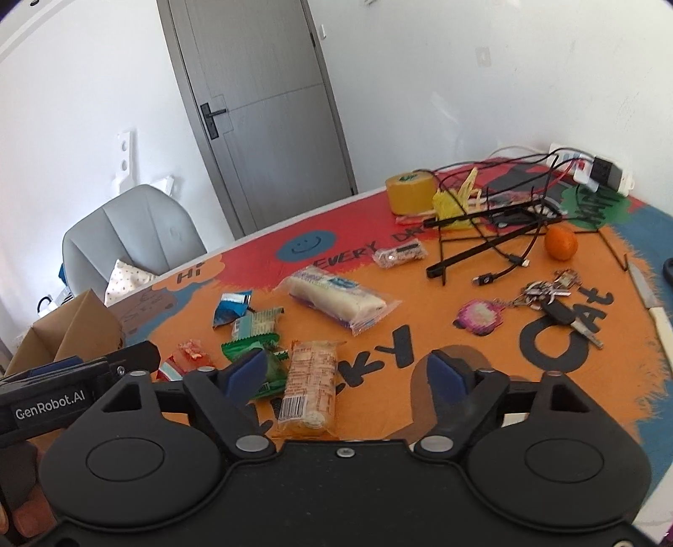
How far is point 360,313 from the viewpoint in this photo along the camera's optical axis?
284 millimetres

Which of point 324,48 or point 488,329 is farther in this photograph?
point 324,48

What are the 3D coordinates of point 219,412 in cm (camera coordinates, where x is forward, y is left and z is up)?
(6.7, 3.1, -3.3)

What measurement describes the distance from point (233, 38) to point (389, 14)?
1.08 meters

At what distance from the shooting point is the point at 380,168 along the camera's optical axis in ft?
5.07

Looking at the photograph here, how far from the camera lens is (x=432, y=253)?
0.38 meters

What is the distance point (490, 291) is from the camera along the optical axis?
0.29 metres

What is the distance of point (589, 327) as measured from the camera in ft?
0.72

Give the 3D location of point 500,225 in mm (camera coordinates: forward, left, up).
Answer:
(387, -211, 71)

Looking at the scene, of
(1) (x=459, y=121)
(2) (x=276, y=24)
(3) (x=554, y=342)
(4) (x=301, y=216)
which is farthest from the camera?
(2) (x=276, y=24)

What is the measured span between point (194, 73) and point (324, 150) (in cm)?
97.0

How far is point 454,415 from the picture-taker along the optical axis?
6.7 cm

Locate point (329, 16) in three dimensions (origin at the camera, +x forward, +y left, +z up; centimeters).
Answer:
(122.2, 8.8, 136.9)

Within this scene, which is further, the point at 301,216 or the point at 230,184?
the point at 230,184

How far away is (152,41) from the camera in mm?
1175

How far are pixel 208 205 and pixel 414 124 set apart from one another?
134.3 centimetres

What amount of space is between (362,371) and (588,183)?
0.48 m

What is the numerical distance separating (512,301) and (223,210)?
187.6cm

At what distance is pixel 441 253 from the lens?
0.36m

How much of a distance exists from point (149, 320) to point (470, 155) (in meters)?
0.91

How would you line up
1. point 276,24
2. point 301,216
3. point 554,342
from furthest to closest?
point 276,24 > point 301,216 > point 554,342

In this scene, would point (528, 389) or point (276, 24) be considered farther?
point (276, 24)

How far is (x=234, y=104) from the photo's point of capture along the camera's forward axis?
1.56 m
